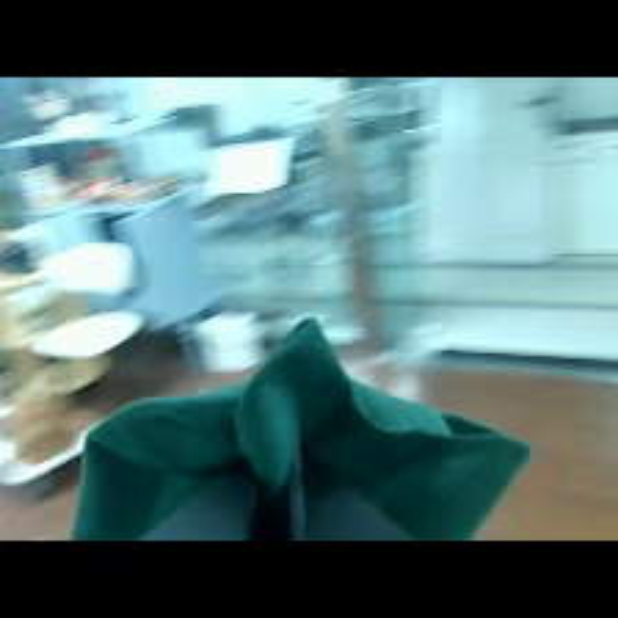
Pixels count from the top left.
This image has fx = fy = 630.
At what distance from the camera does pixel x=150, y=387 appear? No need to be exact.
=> 1.5m
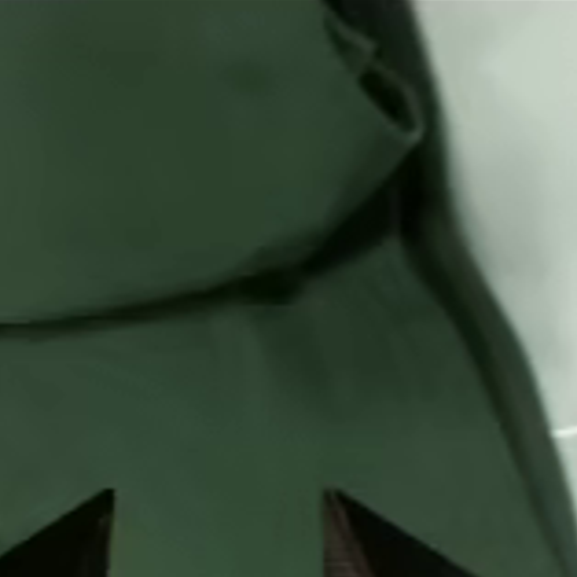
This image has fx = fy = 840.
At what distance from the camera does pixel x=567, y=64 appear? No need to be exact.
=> 0.2m
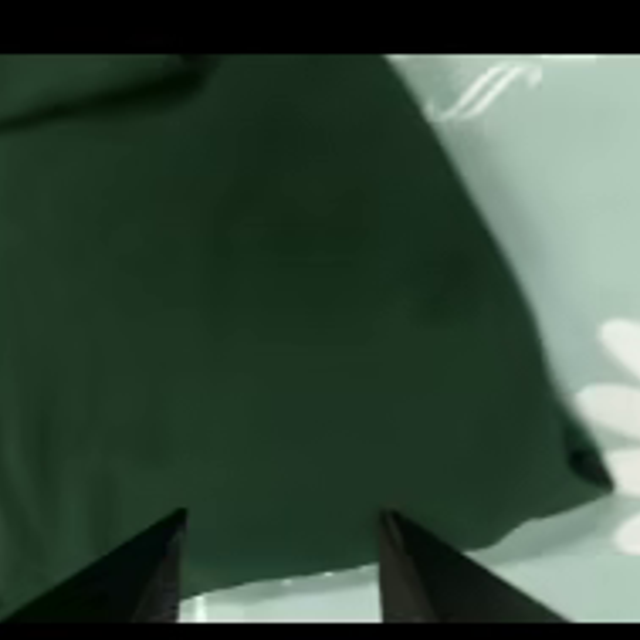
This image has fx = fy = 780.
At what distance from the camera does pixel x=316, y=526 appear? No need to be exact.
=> 0.3m
